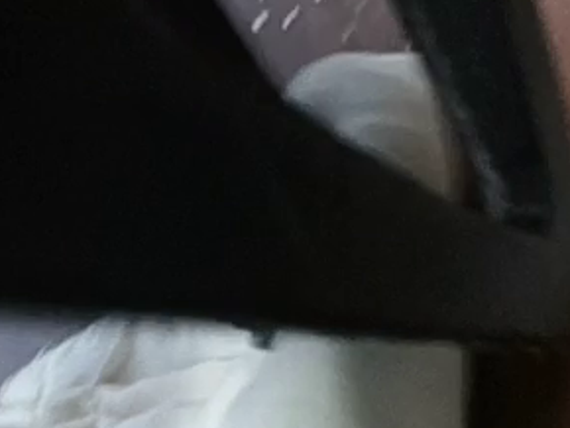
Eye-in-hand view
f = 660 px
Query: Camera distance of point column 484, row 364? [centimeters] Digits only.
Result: 8.9
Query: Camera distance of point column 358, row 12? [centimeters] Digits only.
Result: 11.8
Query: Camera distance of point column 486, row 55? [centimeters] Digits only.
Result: 5.8
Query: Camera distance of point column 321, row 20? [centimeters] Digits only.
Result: 12.6
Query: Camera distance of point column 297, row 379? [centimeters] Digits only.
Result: 7.2
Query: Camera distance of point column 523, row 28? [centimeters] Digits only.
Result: 5.5
